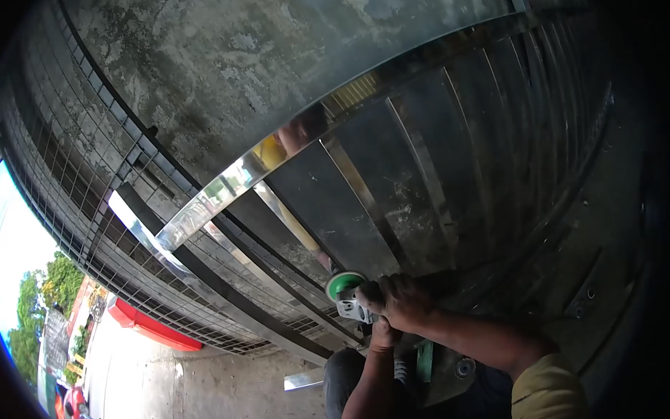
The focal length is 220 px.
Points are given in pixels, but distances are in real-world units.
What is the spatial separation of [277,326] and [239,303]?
0.125 m

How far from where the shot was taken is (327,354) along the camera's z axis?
0.610m

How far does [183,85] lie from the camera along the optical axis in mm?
360

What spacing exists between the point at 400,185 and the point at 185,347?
75.72 inches

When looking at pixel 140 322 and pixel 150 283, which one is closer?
pixel 150 283

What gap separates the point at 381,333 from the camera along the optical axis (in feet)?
1.251

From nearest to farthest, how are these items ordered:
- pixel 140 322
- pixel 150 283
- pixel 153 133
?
pixel 153 133 → pixel 150 283 → pixel 140 322

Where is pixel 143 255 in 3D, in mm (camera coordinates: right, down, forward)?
(-634, 163, 528)

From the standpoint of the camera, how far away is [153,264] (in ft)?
1.843

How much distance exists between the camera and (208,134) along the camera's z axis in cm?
45.3

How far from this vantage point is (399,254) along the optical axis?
1.519ft

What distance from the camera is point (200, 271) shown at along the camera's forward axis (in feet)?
1.312

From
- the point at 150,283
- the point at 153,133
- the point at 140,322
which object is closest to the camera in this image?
the point at 153,133

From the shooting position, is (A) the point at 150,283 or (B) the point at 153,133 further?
(A) the point at 150,283

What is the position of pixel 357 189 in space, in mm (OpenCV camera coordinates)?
(38, -34, 382)

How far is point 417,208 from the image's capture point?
761 mm

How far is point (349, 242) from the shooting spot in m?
0.789

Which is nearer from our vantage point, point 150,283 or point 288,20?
point 288,20

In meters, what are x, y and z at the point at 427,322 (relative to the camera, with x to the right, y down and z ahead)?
(0.163, 0.195, 0.326)

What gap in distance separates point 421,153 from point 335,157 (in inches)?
6.12

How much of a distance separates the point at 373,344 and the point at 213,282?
14.48 inches

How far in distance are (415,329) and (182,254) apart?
47.7cm

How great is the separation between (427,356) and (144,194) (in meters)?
1.098
